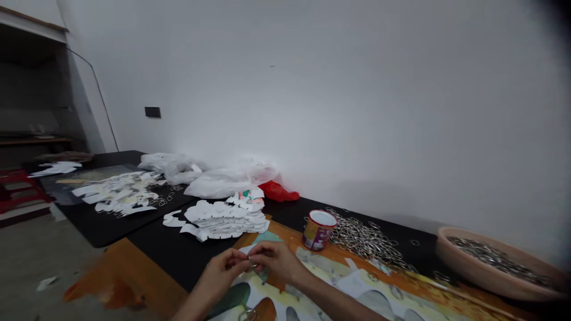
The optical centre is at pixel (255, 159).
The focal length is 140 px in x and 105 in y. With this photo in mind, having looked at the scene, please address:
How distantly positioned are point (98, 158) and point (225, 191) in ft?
5.47

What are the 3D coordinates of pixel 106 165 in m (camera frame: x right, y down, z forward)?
(-1.560, 0.080, 1.475)

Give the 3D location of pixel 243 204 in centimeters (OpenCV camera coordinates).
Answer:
(-4.3, 23.0, 53.9)

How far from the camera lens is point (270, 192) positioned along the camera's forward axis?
0.63 meters

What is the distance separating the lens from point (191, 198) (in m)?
0.63

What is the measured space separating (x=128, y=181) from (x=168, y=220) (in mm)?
350

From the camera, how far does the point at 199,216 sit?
478mm

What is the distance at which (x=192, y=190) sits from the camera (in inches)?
23.73

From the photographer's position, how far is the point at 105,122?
1.38 m

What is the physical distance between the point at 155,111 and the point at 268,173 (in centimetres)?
99.3

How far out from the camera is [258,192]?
60.2 cm

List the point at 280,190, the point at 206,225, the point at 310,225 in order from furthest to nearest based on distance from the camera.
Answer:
the point at 280,190 → the point at 206,225 → the point at 310,225

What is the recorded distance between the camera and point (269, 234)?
17.84 inches

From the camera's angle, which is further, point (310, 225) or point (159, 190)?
point (159, 190)

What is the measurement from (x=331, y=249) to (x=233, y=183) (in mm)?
438

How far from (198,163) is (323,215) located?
78.0 cm

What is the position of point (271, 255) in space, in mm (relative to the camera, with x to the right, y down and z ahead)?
(38, 298, 328)

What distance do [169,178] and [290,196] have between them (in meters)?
0.64

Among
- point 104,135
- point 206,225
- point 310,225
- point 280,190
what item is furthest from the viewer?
point 104,135

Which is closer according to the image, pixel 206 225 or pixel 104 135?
pixel 206 225

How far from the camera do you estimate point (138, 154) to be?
1540mm

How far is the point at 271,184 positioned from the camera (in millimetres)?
642

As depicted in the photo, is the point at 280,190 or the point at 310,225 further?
the point at 280,190
